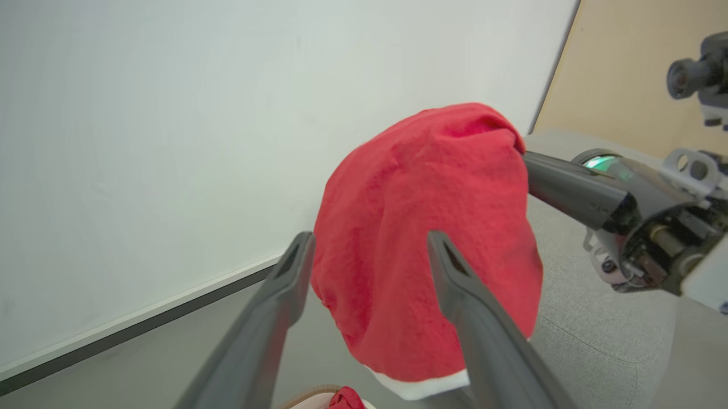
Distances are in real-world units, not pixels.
1. Judging from the image, how far is pixel (87, 125) from pixel (642, 358)? Tell me briefly.
About 32.6 inches.
2. Judging from the image, how far is pixel (392, 321) from pixel (51, 212)? Tell me briefly.
About 23.0 inches.
3. Judging from the image, how far is pixel (421, 228) from pixel (531, 106)? Tell me briefly.
About 67.5 inches.
4. Depth of pixel (642, 358) from the viewer? Answer in a sentence.
It's roughly 12.7 inches from the lens.
